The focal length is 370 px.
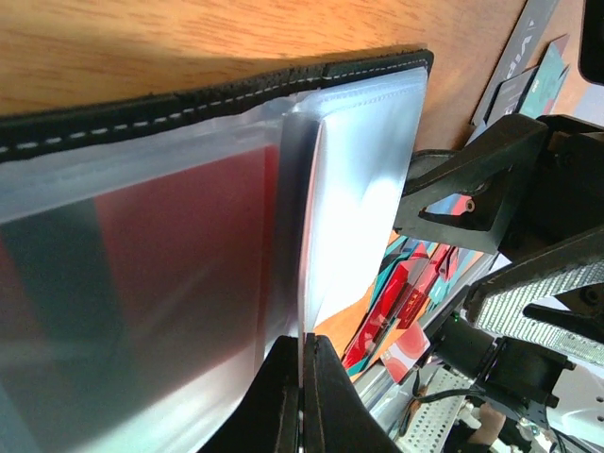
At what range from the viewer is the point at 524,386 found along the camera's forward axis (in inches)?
15.68

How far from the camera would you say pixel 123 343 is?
0.237 feet

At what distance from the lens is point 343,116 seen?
0.09 meters

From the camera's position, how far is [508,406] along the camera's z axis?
403 millimetres

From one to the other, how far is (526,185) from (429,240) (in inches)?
2.11

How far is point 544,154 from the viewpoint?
0.17m

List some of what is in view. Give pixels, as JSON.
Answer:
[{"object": "thin clear sleeve", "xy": [363, 179]}]

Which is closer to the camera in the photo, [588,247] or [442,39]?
[588,247]

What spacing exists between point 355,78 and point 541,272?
2.90 inches

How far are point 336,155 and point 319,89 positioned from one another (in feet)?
0.06

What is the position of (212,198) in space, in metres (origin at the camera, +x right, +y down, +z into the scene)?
(-0.017, -0.005, 0.075)

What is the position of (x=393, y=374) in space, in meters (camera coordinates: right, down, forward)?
(0.094, 0.150, 0.366)

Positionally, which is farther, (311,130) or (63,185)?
(311,130)

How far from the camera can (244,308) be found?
102 mm

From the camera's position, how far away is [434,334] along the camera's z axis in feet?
1.49

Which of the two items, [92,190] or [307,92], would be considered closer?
[92,190]

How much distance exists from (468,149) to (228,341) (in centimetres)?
12.3

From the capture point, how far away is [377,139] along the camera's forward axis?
0.361 ft
